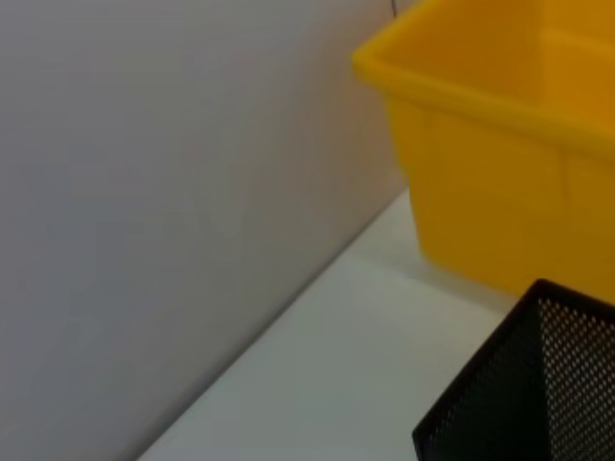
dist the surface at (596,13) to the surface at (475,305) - 151 millimeters
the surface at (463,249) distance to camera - 482 millimeters
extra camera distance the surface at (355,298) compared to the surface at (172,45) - 99 millimeters
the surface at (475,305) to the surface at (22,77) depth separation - 127 millimeters
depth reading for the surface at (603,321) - 327 millimeters
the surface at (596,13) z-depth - 504 millimeters
